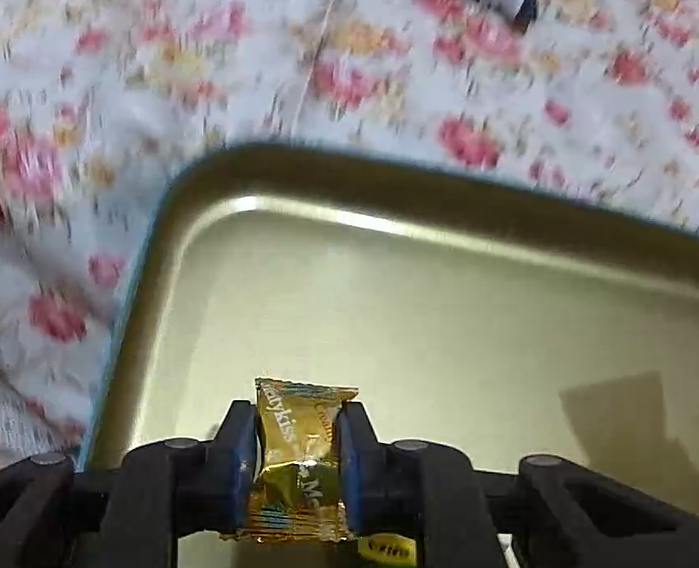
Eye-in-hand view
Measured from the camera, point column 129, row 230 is 21.7 cm away.
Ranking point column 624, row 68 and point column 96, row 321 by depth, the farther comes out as point column 624, row 68.
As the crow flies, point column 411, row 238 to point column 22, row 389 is 19.6 cm.
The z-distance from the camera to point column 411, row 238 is 23.9 cm.
